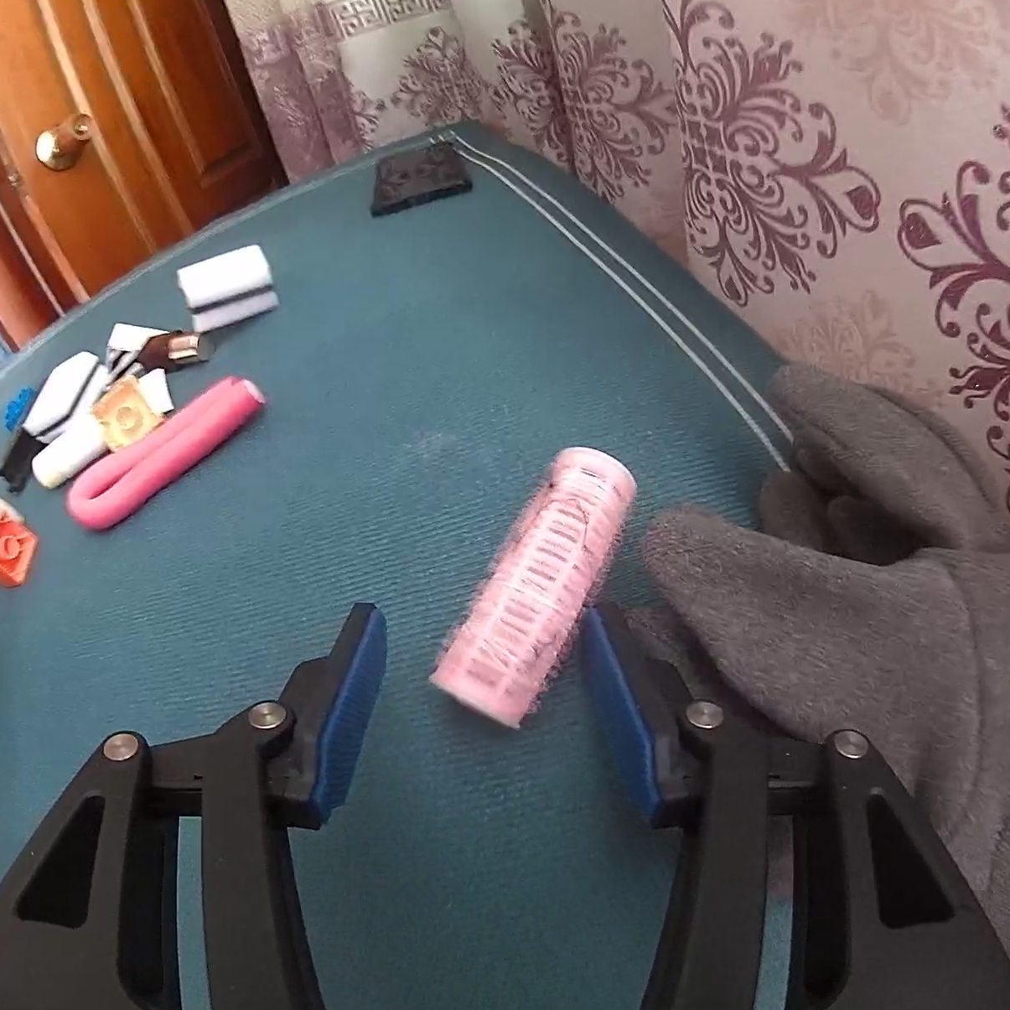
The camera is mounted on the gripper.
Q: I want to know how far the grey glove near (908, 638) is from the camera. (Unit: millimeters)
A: 66 mm
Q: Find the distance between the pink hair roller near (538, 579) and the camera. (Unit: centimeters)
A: 11.0 cm
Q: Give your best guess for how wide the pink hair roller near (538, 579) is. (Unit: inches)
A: 0.9 in
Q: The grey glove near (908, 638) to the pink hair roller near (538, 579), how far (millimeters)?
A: 79 mm
